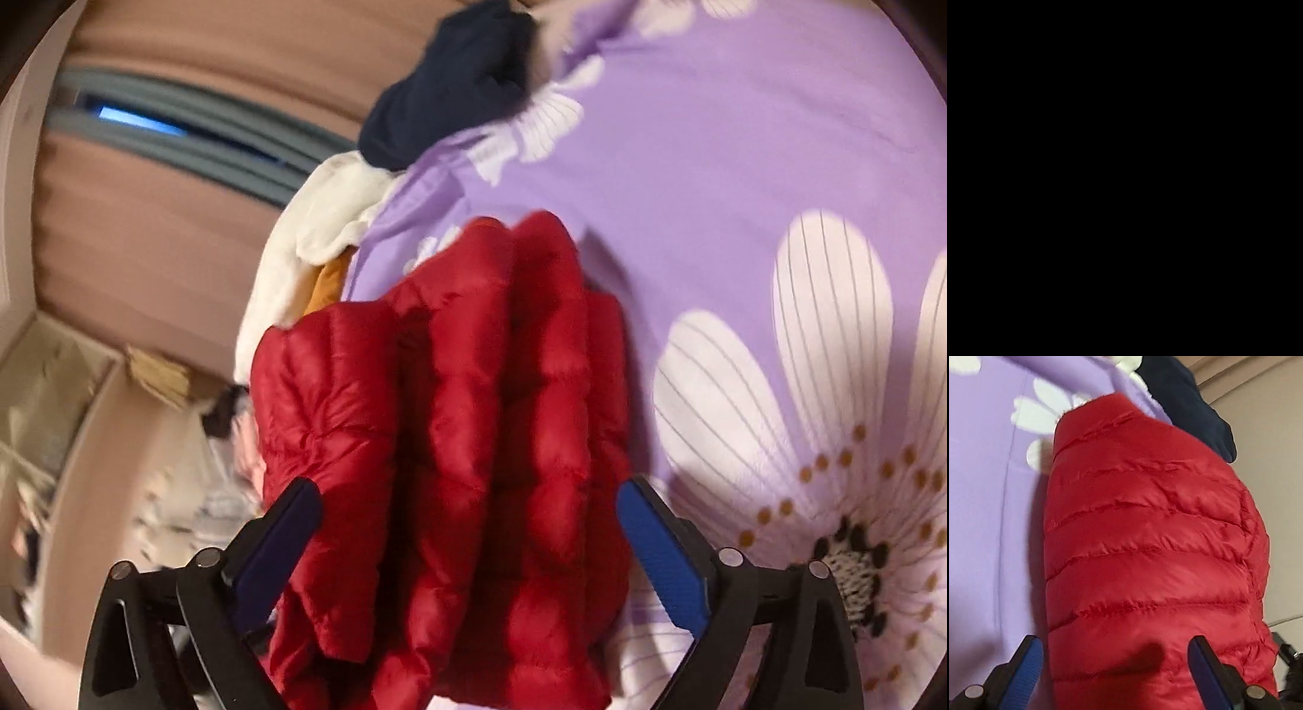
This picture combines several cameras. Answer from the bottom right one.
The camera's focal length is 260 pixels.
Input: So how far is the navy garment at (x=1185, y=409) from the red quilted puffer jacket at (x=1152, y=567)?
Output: Around 47 centimetres.
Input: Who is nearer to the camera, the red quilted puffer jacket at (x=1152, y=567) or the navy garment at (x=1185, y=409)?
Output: The red quilted puffer jacket.
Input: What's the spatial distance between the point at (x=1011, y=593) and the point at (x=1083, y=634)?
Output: Around 8 centimetres.
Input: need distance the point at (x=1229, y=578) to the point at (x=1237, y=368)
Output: Around 148 centimetres.
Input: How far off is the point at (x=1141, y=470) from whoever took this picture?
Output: Around 21 centimetres.
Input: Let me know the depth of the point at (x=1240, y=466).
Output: Around 120 centimetres.
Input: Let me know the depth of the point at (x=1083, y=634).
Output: Around 15 centimetres.
